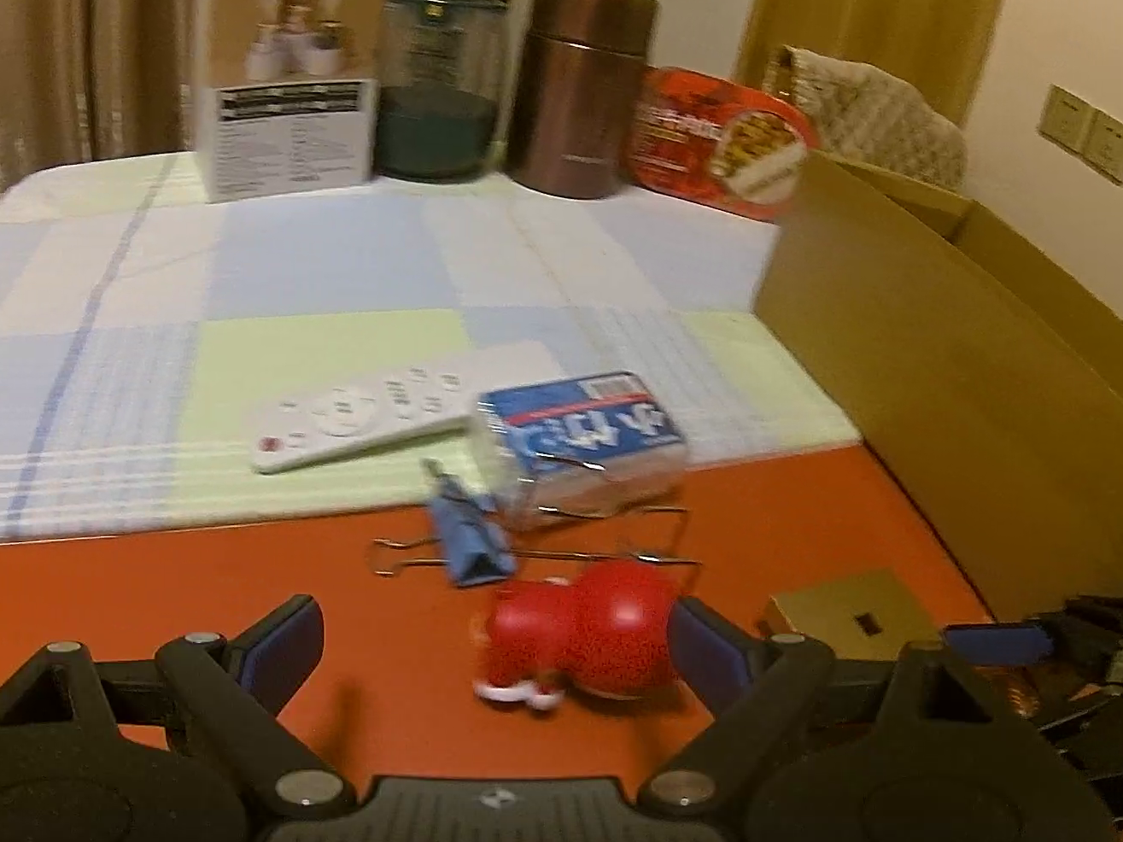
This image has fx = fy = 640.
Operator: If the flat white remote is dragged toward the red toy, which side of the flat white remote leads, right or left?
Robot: right
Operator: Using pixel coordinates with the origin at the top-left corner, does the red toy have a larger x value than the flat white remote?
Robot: yes
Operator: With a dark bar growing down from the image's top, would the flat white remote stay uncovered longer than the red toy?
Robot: no
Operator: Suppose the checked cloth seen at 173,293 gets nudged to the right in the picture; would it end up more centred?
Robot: yes
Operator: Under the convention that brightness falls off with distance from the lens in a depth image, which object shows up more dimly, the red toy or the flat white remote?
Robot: the flat white remote
